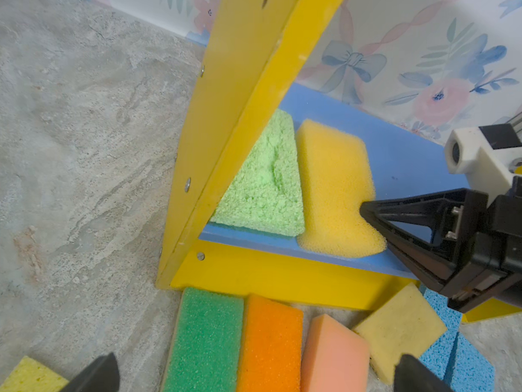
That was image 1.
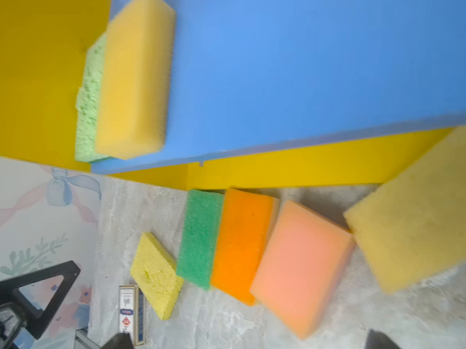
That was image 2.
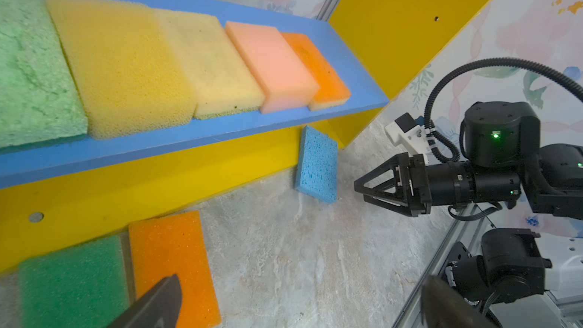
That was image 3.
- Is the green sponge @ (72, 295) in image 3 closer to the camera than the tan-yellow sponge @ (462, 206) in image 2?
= no
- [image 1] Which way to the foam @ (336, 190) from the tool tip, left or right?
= right
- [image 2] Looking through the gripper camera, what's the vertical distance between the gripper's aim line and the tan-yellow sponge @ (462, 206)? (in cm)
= 0.7 up
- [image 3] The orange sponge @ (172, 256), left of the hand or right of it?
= left
